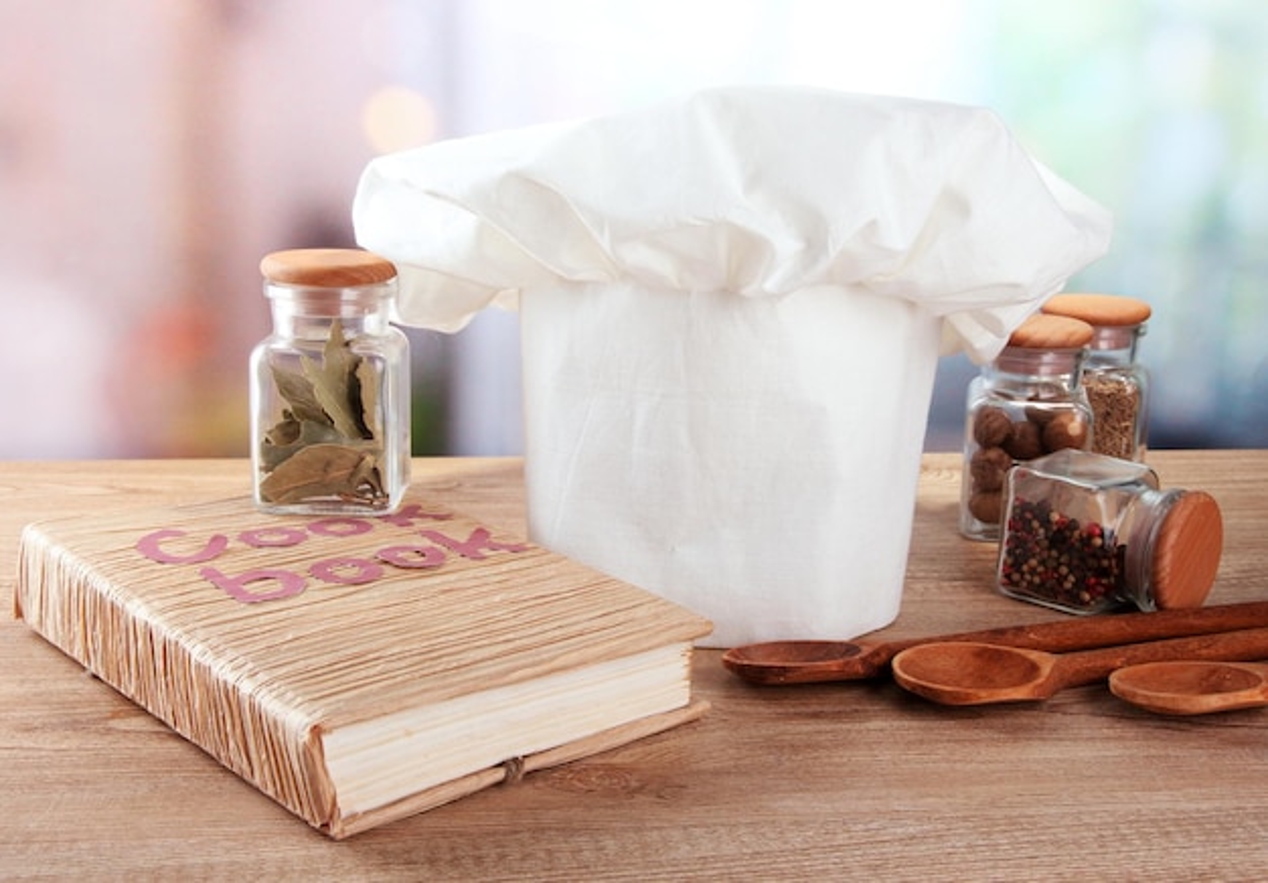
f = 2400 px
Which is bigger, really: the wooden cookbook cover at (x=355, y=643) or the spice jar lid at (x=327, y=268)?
the wooden cookbook cover
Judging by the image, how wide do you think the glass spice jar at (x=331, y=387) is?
0.061 meters
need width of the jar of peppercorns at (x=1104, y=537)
0.060 meters
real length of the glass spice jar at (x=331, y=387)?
0.103 meters
